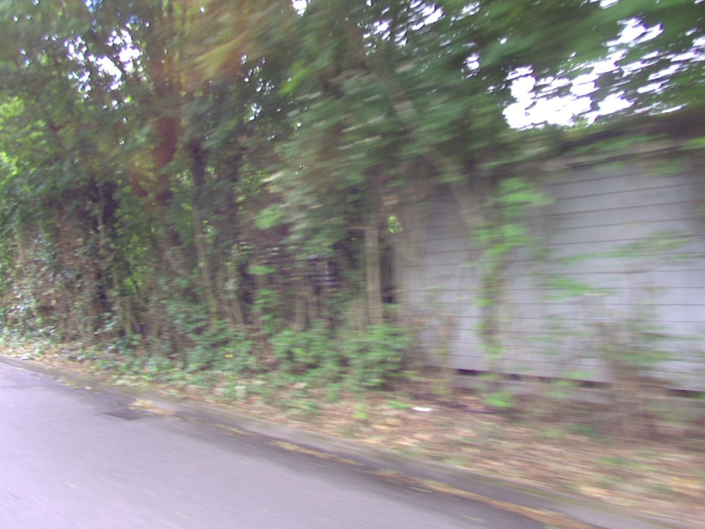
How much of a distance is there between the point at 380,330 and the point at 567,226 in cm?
201

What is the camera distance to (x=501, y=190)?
4599 mm

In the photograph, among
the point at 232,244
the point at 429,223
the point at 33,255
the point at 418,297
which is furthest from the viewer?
the point at 33,255

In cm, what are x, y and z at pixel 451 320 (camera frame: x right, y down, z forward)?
(87, 48, 480)

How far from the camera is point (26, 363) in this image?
8.78 m

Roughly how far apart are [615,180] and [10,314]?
12.2 meters

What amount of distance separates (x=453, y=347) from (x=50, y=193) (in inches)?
302

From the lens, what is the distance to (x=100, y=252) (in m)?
8.58

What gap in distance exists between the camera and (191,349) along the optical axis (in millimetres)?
7862

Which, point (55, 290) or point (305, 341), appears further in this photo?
point (55, 290)

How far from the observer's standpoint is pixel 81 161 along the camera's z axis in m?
7.13

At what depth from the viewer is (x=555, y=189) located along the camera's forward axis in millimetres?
4625

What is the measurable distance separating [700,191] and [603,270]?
0.91 meters

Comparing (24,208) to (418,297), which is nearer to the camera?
(418,297)

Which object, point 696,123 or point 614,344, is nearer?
point 696,123

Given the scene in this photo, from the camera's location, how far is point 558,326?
13.5 ft

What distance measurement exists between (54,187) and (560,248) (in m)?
8.18

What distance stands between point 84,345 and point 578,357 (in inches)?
315

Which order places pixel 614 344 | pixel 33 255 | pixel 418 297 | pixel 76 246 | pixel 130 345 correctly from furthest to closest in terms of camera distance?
pixel 33 255 > pixel 76 246 > pixel 130 345 > pixel 418 297 > pixel 614 344

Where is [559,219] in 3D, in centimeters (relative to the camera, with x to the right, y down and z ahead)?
(185, -39, 492)

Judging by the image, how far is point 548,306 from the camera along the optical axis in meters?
4.19

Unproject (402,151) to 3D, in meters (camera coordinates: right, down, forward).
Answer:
(0.45, -0.99, 4.95)

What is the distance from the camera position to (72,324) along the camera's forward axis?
9.89 metres
